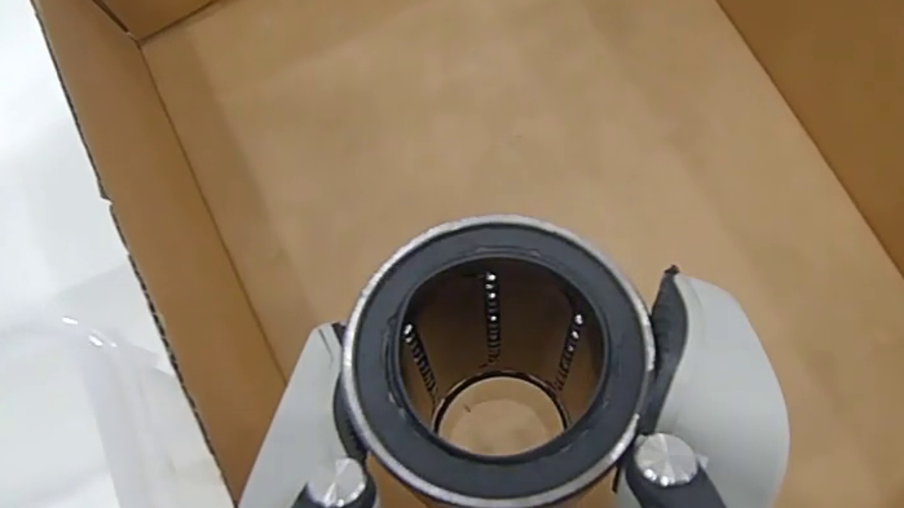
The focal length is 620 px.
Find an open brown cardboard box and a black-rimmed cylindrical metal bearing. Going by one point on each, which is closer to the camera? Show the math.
Open brown cardboard box: at (519, 95), depth ≈ 21.9 cm
Black-rimmed cylindrical metal bearing: at (498, 469), depth ≈ 9.8 cm
Depths: 9.8 < 21.9
Answer: black-rimmed cylindrical metal bearing
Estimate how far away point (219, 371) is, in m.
0.157
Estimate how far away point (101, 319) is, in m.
0.214
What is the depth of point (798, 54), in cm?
19.9
